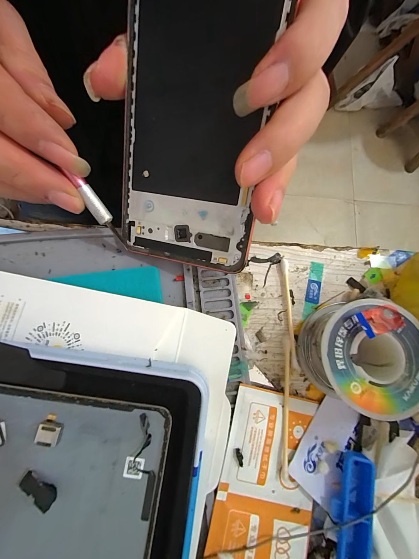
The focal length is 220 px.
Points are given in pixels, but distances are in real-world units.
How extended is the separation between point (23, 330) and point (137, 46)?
15.2 cm

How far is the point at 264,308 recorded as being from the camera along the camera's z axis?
5.51 inches

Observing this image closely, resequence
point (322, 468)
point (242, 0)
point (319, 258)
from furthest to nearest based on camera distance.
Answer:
point (319, 258), point (322, 468), point (242, 0)

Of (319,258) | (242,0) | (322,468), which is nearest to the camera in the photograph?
(242,0)

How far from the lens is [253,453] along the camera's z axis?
0.116 m

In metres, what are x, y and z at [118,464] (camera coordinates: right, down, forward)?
(-0.040, 0.081, 0.098)

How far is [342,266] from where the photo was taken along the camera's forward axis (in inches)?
5.77

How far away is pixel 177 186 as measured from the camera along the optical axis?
11.8 centimetres

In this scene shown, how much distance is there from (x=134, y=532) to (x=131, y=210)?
0.498 feet

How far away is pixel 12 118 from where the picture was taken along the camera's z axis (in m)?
0.089

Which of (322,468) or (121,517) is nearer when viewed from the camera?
(121,517)

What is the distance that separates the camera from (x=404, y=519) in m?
0.109

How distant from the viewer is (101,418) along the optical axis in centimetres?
10.0

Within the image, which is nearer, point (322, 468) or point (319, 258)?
point (322, 468)

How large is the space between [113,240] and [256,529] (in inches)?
6.78

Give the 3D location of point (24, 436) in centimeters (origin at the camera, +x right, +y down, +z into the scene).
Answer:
(-8.0, 6.8, 9.7)

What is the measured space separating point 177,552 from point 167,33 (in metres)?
0.228

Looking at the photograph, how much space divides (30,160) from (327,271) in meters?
0.171

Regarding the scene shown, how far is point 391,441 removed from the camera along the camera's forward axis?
11.6cm

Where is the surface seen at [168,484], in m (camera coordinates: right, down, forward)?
(-0.018, 0.089, 0.096)

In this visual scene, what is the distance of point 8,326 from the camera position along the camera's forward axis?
11.6cm

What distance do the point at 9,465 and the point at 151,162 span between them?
15.3 cm
